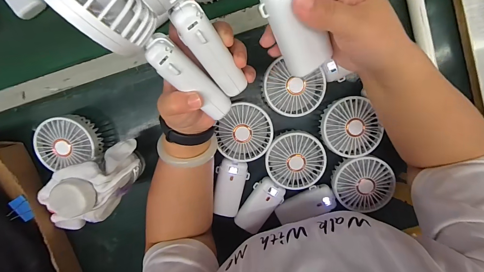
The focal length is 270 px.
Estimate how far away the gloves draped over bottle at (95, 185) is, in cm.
33.1
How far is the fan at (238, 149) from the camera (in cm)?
41.0
